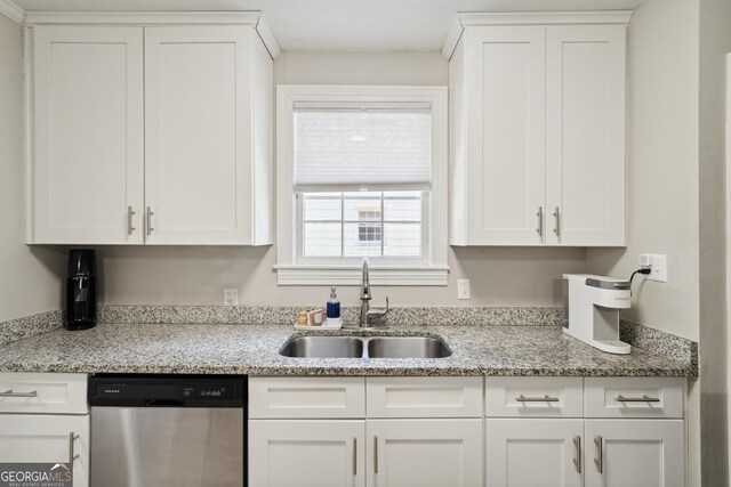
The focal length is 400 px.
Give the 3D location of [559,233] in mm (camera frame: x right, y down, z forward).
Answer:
(929, -49, 1919)

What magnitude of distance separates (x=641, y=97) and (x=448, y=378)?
1536mm

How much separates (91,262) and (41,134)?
26.2 inches

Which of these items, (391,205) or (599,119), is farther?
(391,205)

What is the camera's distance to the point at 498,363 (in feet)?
5.15

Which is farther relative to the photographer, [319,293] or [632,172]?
[319,293]

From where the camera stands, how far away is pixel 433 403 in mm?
1560

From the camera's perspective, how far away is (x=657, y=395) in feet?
5.11

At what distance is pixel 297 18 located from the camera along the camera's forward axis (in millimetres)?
1953

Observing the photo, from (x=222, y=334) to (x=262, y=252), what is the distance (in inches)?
19.8

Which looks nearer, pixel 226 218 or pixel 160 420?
pixel 160 420

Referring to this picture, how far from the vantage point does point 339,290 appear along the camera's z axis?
7.45ft

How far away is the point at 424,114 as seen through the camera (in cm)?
229

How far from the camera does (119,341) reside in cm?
185

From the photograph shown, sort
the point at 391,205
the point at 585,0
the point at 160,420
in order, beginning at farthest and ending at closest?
the point at 391,205 → the point at 585,0 → the point at 160,420

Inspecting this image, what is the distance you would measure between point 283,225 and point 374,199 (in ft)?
1.79

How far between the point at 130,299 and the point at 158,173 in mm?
801

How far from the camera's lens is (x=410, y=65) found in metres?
2.28

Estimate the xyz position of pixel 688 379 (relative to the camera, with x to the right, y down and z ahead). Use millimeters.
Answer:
(1251, 527, 1551)

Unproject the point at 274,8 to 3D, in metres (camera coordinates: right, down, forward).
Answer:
(-0.43, -1.10, 1.88)

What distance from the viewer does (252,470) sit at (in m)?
1.53

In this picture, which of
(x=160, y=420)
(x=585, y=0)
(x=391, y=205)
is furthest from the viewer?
(x=391, y=205)

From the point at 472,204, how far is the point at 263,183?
3.51 feet
